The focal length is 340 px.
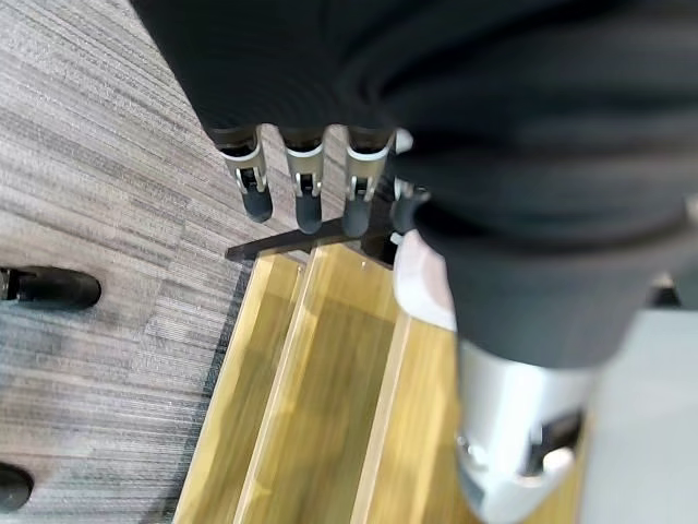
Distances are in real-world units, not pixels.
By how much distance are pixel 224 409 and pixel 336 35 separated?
1.996 ft

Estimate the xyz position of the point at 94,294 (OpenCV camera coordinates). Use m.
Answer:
(-0.403, 0.016, 0.521)

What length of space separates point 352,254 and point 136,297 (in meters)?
0.378

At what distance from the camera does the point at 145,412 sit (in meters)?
0.579

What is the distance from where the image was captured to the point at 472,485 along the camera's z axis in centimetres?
8.4

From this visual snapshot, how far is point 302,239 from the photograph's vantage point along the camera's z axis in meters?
0.439

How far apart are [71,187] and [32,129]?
0.093m

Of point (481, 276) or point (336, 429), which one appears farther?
point (336, 429)

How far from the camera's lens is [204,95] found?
73mm

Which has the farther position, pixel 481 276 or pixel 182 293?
pixel 182 293

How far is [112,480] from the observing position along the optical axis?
550 millimetres

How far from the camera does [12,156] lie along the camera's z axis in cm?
47.6

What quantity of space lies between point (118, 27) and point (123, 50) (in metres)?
0.037

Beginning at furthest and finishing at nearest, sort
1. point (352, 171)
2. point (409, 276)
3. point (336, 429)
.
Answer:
point (336, 429) > point (409, 276) > point (352, 171)

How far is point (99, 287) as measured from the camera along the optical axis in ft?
1.739

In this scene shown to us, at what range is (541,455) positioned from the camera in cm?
7.3

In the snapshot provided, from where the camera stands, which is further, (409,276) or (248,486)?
(248,486)

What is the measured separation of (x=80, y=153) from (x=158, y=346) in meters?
0.331

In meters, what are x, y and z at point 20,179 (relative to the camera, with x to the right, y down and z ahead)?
(-0.487, -0.151, 0.483)

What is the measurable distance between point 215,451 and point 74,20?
718mm

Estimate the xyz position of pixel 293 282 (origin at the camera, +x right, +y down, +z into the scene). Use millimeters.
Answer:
(-117, -3, 631)

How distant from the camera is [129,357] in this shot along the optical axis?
1.850ft

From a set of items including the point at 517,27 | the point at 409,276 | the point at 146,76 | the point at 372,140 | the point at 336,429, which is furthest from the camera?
the point at 146,76
